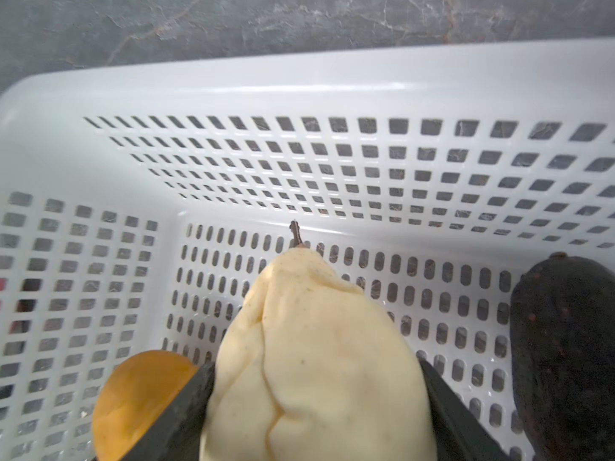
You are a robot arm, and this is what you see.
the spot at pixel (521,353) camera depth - 4.6 inches
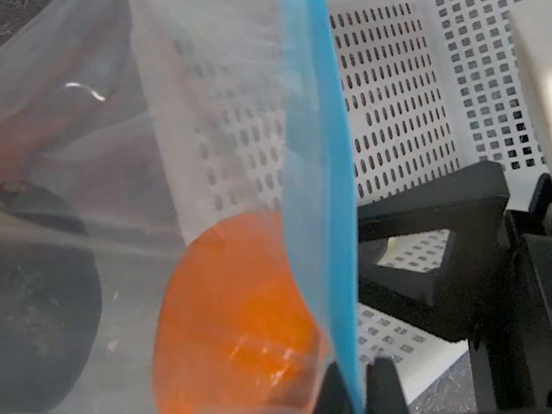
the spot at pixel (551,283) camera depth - 5.5 inches
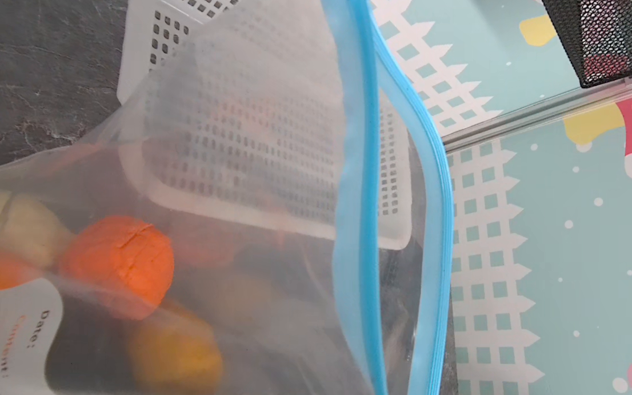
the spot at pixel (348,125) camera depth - 2.8 inches
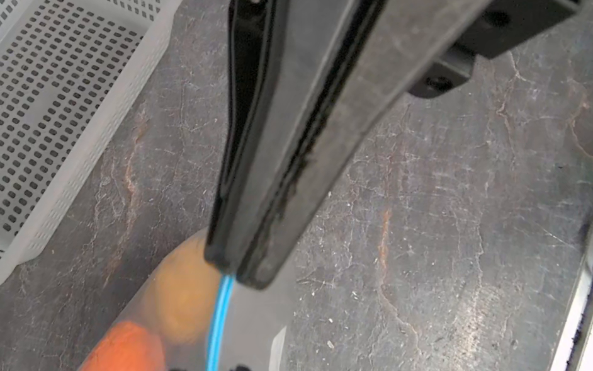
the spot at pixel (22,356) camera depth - 14.4 inches
